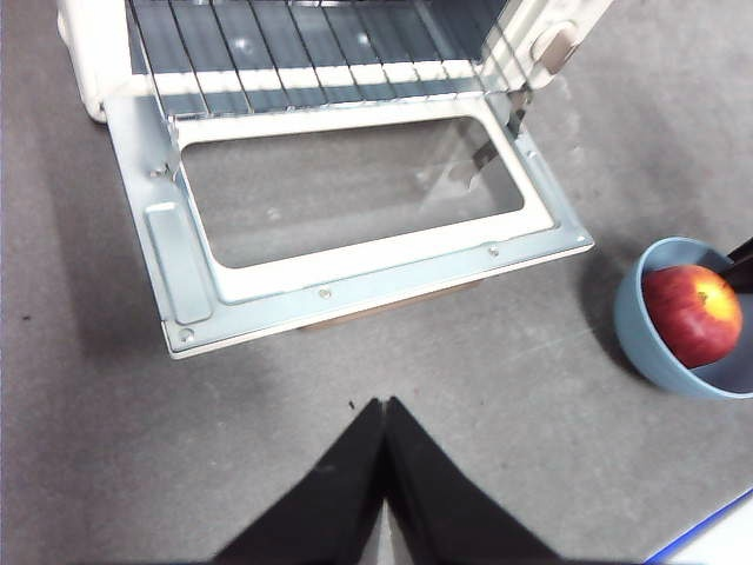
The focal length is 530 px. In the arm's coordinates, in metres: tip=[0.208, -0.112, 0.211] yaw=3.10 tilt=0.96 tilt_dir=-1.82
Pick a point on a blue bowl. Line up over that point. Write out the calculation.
Blue bowl: at (727, 377)
Spot straight below the gripper: (283, 536)
Offset right in the picture ≈ 0.302 m
Offset up in the picture ≈ 0.111 m
Picture right, in the arm's axes = (cos(yaw), sin(yaw)) = (cos(3.10), sin(3.10)) = (-0.999, 0.042)
Picture up, in the arm's axes = (-sin(yaw), cos(yaw)) = (-0.042, -0.999)
Move = offset right × picture right + offset up × picture up = 0.302 × (-0.999, 0.042) + 0.111 × (-0.042, -0.999) = (-0.306, -0.098) m
Goal = tip + move = (0.208, -0.112) + (-0.306, -0.098) = (-0.098, -0.210) m
Length of the move = √((-0.306)² + (-0.098)²) = 0.321 m
Lined up already (within 0.02 m)? 0.321 ≥ 0.02, so no
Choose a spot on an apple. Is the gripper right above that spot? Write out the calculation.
Apple: at (691, 303)
Spot straight below the gripper: (283, 536)
Offset right in the picture ≈ 0.256 m
Offset up in the picture ≈ 0.148 m
Picture right, in the arm's axes = (cos(yaw), sin(yaw)) = (cos(3.10), sin(3.10)) = (-0.999, 0.042)
Picture up, in the arm's axes = (-sin(yaw), cos(yaw)) = (-0.042, -0.999)
Move = offset right × picture right + offset up × picture up = 0.256 × (-0.999, 0.042) + 0.148 × (-0.042, -0.999) = (-0.262, -0.137) m
Goal = tip + move = (0.208, -0.112) + (-0.262, -0.137) = (-0.054, -0.249) m
Length of the move = √((-0.262)² + (-0.137)²) = 0.296 m
Lined up (within 0.02 m)? 0.296 ≥ 0.02, so no
